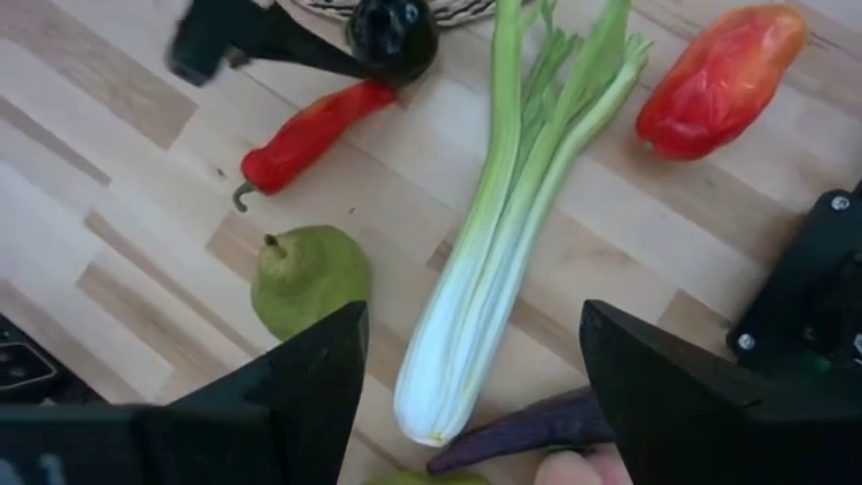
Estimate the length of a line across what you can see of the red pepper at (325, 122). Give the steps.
Actual size ≈ 14.2 cm
Edge pixels: (233, 195), (377, 82)
Size in the image = √((377 − 233)² + (195 − 82)²) = 183 px
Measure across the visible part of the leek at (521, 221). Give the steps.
Actual size ≈ 26.9 cm
Edge pixels: (472, 409), (570, 35)
Size in the image = √((570 − 472)² + (409 − 35)²) = 387 px
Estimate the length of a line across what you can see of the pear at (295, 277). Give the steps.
Actual size ≈ 7.5 cm
Edge pixels: (252, 299), (359, 246)
Size in the image = √((359 − 252)² + (299 − 246)²) = 119 px
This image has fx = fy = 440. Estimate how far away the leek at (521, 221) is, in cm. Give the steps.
Distance = focal length × actual size / size in the image = 440 × 26.9 / 387 = 30.6 cm
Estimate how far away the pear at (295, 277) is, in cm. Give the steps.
Distance = focal length × actual size / size in the image = 440 × 7.5 / 119 = 27.7 cm
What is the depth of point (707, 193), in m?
0.306
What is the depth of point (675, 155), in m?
0.284
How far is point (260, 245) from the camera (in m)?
0.339
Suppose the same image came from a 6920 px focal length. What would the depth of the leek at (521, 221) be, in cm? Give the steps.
Distance = focal length × actual size / size in the image = 6920 × 26.9 / 387 = 481.0 cm
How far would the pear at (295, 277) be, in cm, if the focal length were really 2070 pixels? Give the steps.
Distance = focal length × actual size / size in the image = 2070 × 7.5 / 119 = 130.5 cm
